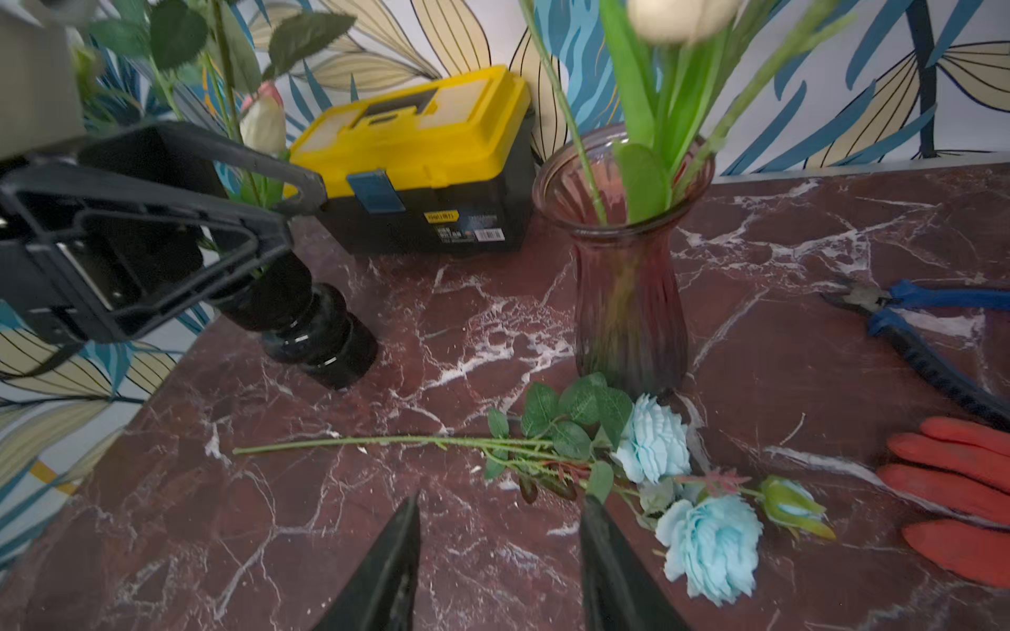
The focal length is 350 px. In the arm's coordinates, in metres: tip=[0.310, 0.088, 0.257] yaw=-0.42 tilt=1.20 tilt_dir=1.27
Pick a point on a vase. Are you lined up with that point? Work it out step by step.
Vase: at (629, 314)
Where the gripper would land, going straight down: (592, 600)
Gap right in the image ≈ 0.062 m
Gap up in the image ≈ 0.143 m
Image right, in the arm's axes = (cos(yaw), sin(yaw)) = (cos(-0.42), sin(-0.42)) = (0.913, -0.408)
Image up, in the arm's axes = (-sin(yaw), cos(yaw)) = (0.408, 0.913)
Move = gap right × image right + gap up × image up = 0.062 × (0.913, -0.408) + 0.143 × (0.408, 0.913) = (0.115, 0.105) m
New position = tip + move = (0.310, 0.088) + (0.115, 0.105) = (0.425, 0.193) m
Distance to move = √(0.115² + 0.105²) = 0.156 m
Lined up (within 0.02 m)? 0.156 ≥ 0.02, so no
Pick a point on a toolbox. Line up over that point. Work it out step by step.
Toolbox: at (422, 156)
Where the gripper would land, going straight down: (592, 600)
Gap right in the image ≈ -0.117 m
Gap up in the image ≈ 0.377 m
Image right, in the arm's axes = (cos(yaw), sin(yaw)) = (cos(-0.42), sin(-0.42)) = (0.913, -0.408)
Image up, in the arm's axes = (-sin(yaw), cos(yaw)) = (0.408, 0.913)
Move = gap right × image right + gap up × image up = -0.117 × (0.913, -0.408) + 0.377 × (0.408, 0.913) = (0.047, 0.392) m
New position = tip + move = (0.310, 0.088) + (0.047, 0.392) = (0.357, 0.480) m
Distance to move = √(0.047² + 0.392²) = 0.395 m
Lined up before the move (within 0.02 m)? 0.395 ≥ 0.02, so no
